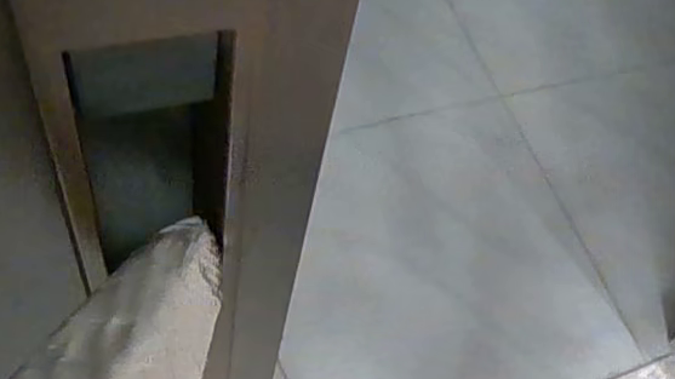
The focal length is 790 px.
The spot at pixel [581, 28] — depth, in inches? approximately 64.8 in
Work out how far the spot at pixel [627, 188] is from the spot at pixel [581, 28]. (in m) approximately 0.383 m
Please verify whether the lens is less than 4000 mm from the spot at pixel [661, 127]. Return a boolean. true
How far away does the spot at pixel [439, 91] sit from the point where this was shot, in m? approximately 1.505 m
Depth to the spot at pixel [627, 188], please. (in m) approximately 1.463 m
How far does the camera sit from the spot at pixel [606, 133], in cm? approximately 151.9 cm
